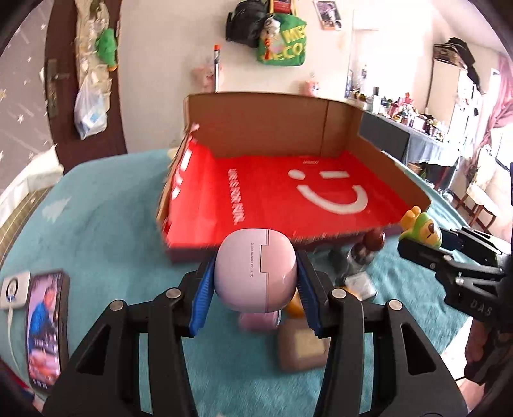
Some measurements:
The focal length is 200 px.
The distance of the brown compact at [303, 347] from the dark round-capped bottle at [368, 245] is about 13 centimeters.
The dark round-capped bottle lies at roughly 19 centimeters from the camera.
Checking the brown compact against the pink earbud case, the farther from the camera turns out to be the brown compact.
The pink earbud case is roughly 5 centimeters across.
